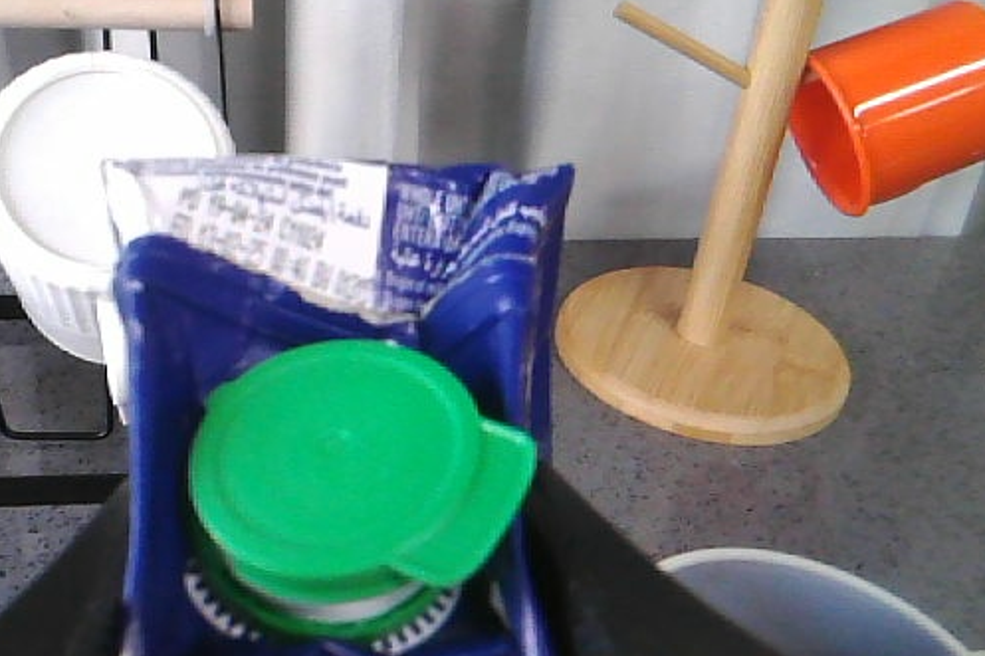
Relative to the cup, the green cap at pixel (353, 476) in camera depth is closer.
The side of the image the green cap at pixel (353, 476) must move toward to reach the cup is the right.
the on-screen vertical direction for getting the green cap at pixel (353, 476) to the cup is up
